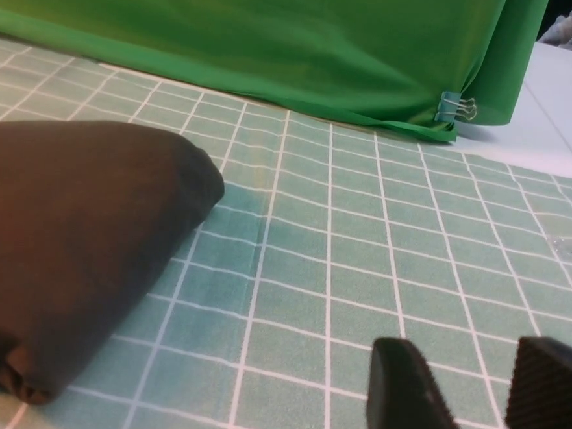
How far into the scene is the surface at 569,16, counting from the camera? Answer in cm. 125.0 centimetres, roughly.
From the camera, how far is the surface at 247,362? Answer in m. That's 0.301 metres.
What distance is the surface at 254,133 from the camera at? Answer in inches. About 21.3 inches from the camera.
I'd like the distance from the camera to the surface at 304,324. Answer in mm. 332 millimetres, roughly.
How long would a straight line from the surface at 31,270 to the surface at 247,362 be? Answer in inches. Somewhere around 4.5 inches.
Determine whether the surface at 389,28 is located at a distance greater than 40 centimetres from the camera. yes
